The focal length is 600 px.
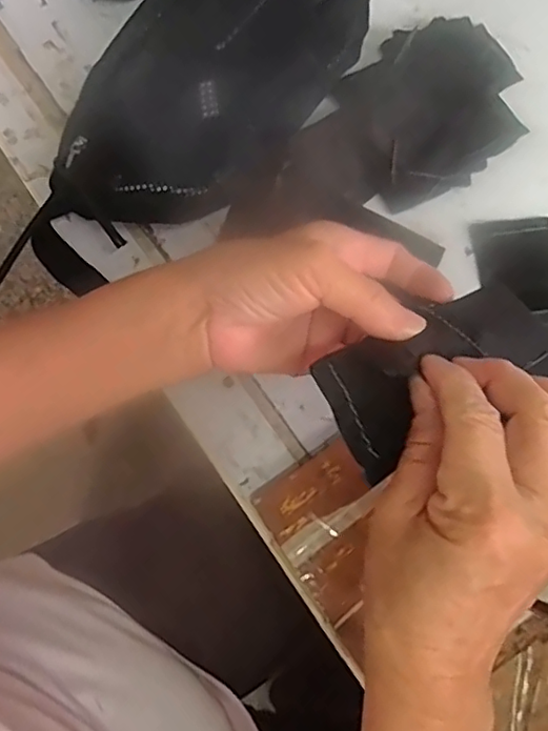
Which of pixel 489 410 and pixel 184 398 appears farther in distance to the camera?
pixel 184 398

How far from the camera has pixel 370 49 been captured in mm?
424

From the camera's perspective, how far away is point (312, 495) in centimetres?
36.7

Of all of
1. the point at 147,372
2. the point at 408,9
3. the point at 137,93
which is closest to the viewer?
the point at 147,372

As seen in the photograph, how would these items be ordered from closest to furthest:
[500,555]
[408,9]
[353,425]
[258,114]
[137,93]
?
[500,555] < [353,425] < [137,93] < [258,114] < [408,9]

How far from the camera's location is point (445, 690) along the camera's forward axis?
0.711ft

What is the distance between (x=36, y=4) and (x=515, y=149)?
0.37m

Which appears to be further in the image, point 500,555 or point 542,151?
point 542,151

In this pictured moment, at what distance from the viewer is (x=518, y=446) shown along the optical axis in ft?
0.69

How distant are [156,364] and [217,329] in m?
0.03

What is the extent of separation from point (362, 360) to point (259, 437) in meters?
0.14

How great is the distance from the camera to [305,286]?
9.71 inches

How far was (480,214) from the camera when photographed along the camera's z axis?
0.41 meters

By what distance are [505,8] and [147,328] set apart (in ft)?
1.26

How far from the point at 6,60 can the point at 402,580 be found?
1.465 feet

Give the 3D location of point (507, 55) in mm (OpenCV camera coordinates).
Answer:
(171, -228, 428)

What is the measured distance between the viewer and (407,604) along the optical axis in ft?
0.69

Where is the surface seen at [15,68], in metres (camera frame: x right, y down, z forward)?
(-0.193, -0.221, 0.432)

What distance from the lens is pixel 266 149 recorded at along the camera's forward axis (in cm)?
39.0

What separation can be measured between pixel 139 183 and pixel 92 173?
0.103 feet

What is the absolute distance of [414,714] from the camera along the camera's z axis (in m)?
0.22

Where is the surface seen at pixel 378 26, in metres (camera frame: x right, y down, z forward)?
(0.076, -0.248, 0.425)

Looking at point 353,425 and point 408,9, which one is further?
point 408,9
